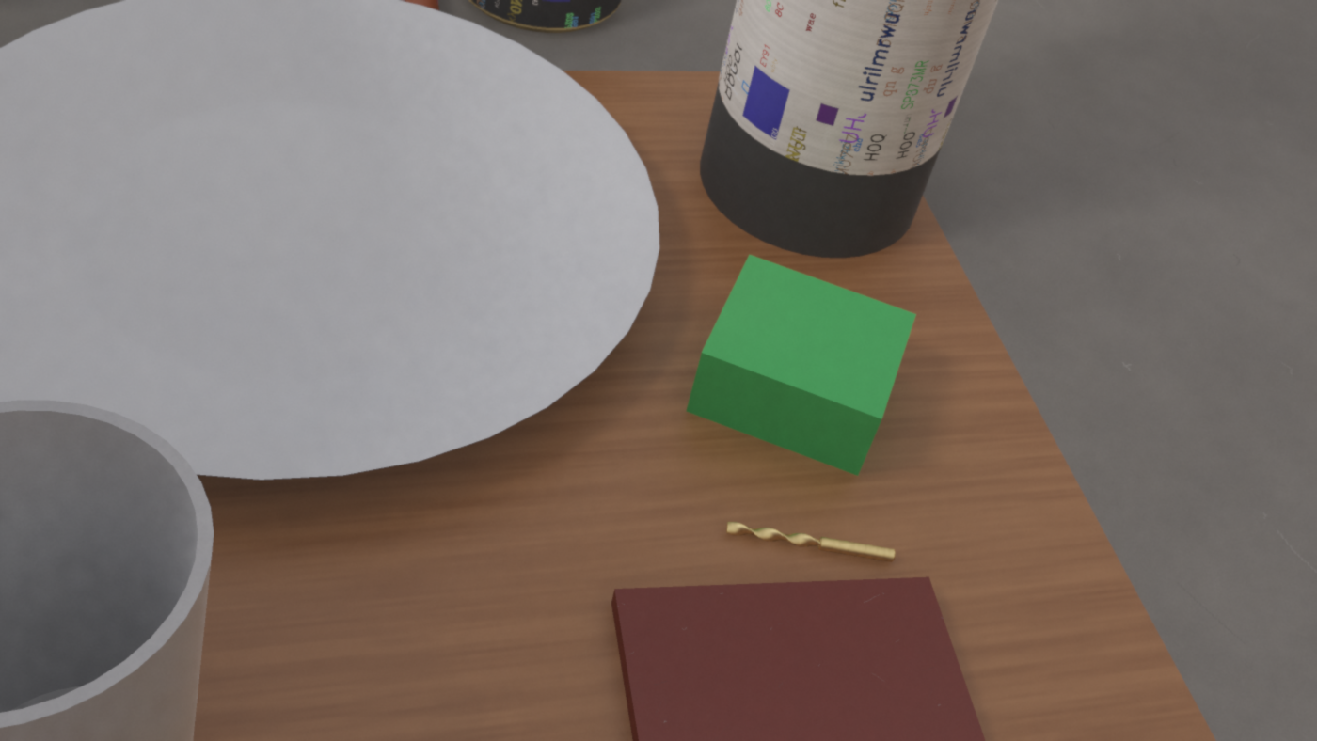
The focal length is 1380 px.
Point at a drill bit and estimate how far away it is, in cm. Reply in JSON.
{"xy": [811, 542], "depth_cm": 42.0}
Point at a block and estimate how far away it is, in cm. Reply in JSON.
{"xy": [801, 364], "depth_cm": 43.6}
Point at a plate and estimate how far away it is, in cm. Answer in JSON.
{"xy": [309, 229], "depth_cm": 47.7}
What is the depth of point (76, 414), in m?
0.291
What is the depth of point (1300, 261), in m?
0.568
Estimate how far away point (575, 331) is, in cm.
44.6
